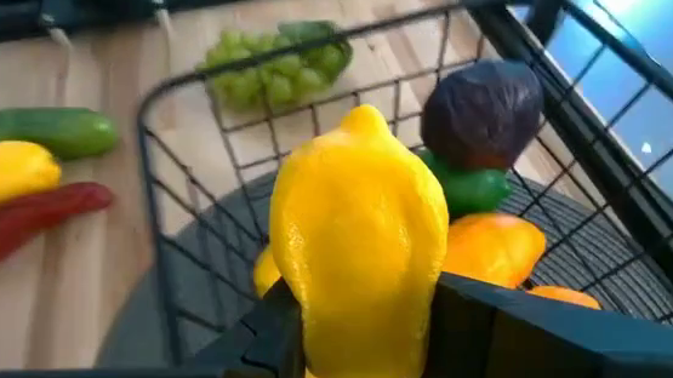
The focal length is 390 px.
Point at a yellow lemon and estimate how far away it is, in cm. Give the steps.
Pixel: (361, 230)
Opposite edges: (282, 275), (448, 224)
Size in the image = √((448 − 282)² + (275 − 224)²) = 174 px
True size ≈ 3.9 cm
Distance from the camera = focal length × true size / size in the image = 390 × 3.9 / 174 = 8.7 cm
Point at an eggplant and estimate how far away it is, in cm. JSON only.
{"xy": [484, 112], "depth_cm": 19.5}
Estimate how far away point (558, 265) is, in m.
0.256
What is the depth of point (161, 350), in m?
0.240
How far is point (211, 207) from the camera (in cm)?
29.0
